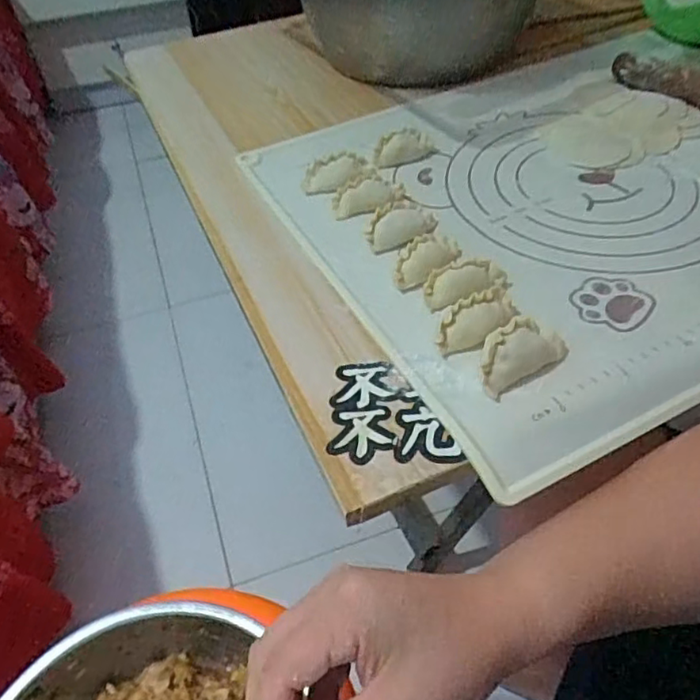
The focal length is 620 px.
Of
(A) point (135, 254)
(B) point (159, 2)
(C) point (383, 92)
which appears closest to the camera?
(C) point (383, 92)

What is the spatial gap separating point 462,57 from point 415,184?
30.1cm

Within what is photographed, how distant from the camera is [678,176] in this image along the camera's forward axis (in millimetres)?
497

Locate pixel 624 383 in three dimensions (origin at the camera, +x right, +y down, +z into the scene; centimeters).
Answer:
(15.9, 1.9, 35.8)

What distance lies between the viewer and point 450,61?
730 millimetres

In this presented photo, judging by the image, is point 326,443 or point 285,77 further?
point 285,77

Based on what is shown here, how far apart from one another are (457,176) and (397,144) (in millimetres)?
59

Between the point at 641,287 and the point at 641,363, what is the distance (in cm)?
7.1

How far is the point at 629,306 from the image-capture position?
400mm

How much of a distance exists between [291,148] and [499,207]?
206 millimetres

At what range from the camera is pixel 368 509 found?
0.319 metres

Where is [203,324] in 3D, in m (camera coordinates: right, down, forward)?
(-0.276, -0.048, 1.162)

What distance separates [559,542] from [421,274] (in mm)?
196

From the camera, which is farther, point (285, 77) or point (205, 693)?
point (285, 77)

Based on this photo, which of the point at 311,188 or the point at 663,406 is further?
the point at 311,188

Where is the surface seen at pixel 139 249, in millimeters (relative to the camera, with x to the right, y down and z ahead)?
(-479, -230, 1411)

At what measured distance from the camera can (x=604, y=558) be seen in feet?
0.944

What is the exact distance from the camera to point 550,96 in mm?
606

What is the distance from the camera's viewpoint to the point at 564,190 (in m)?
0.489

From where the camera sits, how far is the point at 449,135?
1.877ft

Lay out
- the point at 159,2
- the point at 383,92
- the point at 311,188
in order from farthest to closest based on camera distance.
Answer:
the point at 159,2 → the point at 383,92 → the point at 311,188

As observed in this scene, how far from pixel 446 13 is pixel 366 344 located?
1.160ft

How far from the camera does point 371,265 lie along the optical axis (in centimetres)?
44.2
